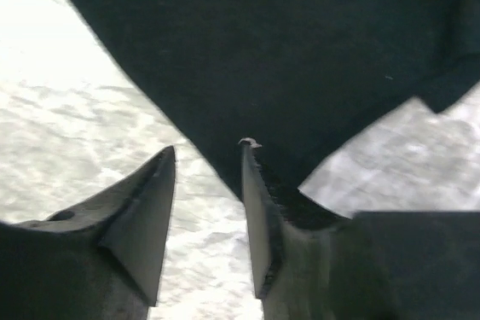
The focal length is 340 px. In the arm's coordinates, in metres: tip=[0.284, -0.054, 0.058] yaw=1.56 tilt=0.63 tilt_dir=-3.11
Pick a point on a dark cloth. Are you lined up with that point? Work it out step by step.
Dark cloth: pixel (276, 27)
Where the gripper would land if lowered vertically: (214, 125)
Gap right in the image ≈ 0.033 m
Gap up in the image ≈ 0.054 m
Image right, in the arm's axes = (cos(yaw), sin(yaw)) = (cos(1.56), sin(1.56)) = (0.011, 1.000)
Image up, in the arm's axes = (-sin(yaw), cos(yaw)) = (-1.000, 0.011)
Move = gap right · image right + gap up · image up = 0.033 · (0.011, 1.000) + 0.054 · (-1.000, 0.011) = (-0.054, 0.034) m
Goal = tip + move = (0.284, -0.054) + (-0.054, 0.034) = (0.230, -0.020) m
Length of the move = √((-0.054)² + 0.034²) = 0.064 m
Lined up (within 0.02 m)? 0.064 ≥ 0.02, so no
